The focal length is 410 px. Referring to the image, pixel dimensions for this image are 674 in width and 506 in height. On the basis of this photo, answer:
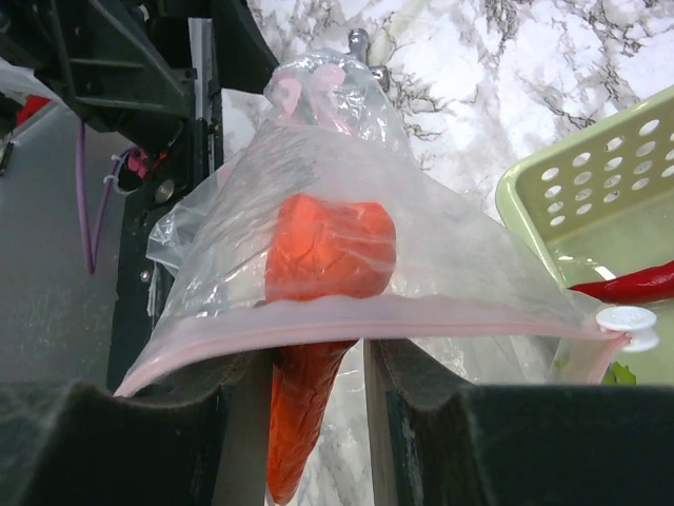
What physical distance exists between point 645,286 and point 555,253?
5.2cm

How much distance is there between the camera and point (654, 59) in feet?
0.876

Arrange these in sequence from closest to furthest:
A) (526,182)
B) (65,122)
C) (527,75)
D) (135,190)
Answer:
1. (526,182)
2. (527,75)
3. (135,190)
4. (65,122)

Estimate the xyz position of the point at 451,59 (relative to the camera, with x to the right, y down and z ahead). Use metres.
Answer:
(0.095, -0.166, 0.350)

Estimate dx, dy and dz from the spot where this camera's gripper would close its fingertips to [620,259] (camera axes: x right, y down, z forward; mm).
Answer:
(164, -17, 81)

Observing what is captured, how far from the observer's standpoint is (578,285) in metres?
0.230

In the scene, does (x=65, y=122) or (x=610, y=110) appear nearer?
(x=610, y=110)

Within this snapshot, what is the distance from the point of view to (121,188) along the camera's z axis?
1.734ft

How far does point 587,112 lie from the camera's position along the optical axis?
0.902 feet

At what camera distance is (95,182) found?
1.858ft

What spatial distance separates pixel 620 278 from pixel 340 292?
0.583ft

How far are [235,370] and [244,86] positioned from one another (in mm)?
290

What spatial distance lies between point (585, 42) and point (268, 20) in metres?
0.379

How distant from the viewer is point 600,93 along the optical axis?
27.5 cm

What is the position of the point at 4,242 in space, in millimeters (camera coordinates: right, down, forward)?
(-532, -20, 648)

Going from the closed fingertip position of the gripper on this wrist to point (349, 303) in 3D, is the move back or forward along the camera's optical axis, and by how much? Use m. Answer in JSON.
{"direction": "back", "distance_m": 0.039}

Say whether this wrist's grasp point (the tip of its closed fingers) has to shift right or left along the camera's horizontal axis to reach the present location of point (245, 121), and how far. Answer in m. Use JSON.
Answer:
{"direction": "left", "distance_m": 0.098}

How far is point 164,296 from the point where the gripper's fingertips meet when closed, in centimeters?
30.7

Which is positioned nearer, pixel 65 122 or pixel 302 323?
pixel 302 323

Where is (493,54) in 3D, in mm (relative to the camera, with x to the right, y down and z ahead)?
(124, -162, 331)

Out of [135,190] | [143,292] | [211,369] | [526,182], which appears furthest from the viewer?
[135,190]

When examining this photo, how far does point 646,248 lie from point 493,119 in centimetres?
13.9

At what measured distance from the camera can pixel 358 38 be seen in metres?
0.393

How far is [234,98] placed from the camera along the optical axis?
0.487 m

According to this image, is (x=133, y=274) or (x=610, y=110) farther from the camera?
(x=133, y=274)

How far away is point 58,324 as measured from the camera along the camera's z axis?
1.584ft

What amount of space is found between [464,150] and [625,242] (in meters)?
0.125
